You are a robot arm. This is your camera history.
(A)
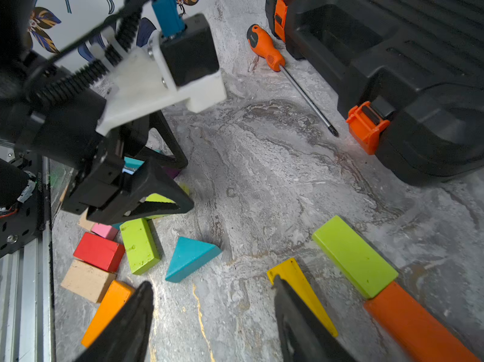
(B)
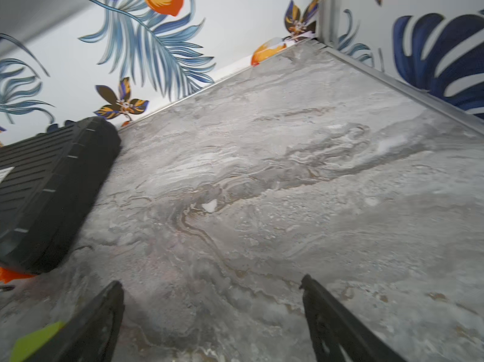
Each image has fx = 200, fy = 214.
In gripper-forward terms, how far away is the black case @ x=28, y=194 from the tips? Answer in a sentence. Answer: Projected onto the approach axis, the distance from the fingertips to the black case @ x=28, y=194 comes to 0.196 m.
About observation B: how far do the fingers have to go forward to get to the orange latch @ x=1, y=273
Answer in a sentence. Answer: The along-axis distance from the fingertips to the orange latch @ x=1, y=273 works out to 0.123 m.
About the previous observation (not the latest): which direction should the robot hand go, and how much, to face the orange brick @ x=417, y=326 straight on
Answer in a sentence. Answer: Getting the TCP in line with the orange brick @ x=417, y=326 takes 0.145 m to the right and 0.068 m down.
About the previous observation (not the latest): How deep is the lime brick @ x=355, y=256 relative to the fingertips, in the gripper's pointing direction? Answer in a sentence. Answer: Projected onto the approach axis, the distance from the fingertips to the lime brick @ x=355, y=256 comes to 0.067 m.
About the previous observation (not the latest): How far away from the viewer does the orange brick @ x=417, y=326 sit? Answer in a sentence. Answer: Measured from the camera, the orange brick @ x=417, y=326 is 0.146 m away.
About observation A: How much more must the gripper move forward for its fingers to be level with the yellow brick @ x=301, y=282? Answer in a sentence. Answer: The remaining forward travel before the fingers are even with the yellow brick @ x=301, y=282 is 0.058 m.
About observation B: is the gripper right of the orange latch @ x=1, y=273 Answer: yes
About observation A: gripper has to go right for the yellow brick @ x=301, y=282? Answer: yes
